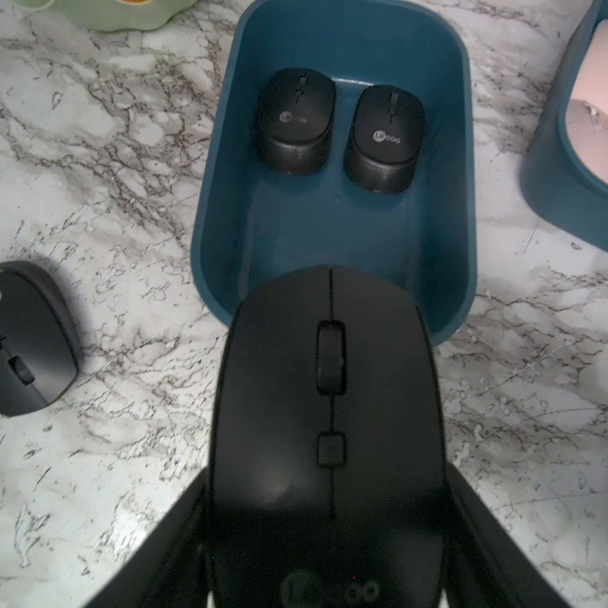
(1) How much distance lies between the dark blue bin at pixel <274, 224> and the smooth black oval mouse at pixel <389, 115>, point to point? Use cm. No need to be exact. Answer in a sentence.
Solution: Going straight from the dark blue bin at pixel <274, 224> to the smooth black oval mouse at pixel <389, 115> covers 12 cm.
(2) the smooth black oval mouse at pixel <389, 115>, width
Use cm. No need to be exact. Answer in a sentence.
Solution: A gripper closing on the smooth black oval mouse at pixel <389, 115> needs an opening of about 6 cm.
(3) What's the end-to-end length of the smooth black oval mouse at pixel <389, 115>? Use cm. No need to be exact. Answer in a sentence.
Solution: At its longest, the smooth black oval mouse at pixel <389, 115> measures roughly 8 cm.
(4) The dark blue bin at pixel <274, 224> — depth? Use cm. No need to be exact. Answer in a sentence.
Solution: The range from the camera to the dark blue bin at pixel <274, 224> is 27 cm.
